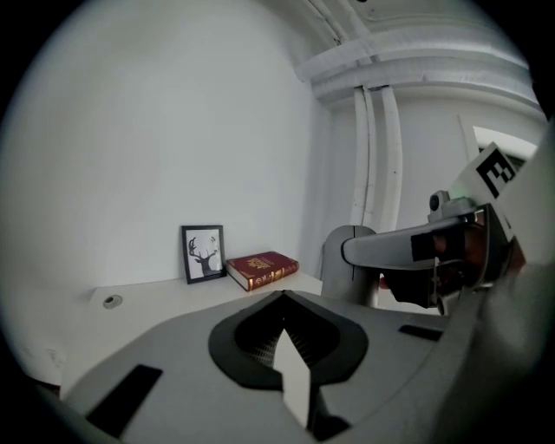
**Depth comparison between the point at (362,146) and the point at (346,159): which is farther? Answer in a sentence.**
The point at (346,159) is deeper.

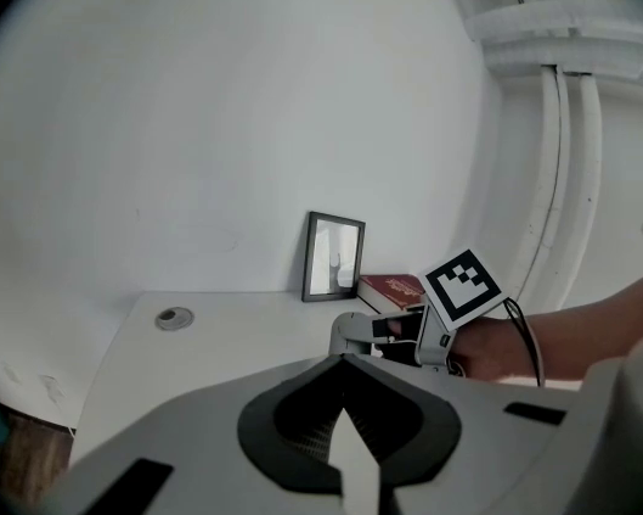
**Depth comparison between the point at (351,129) and the point at (439,298): which is farther? Answer in a sentence.**
The point at (351,129) is deeper.

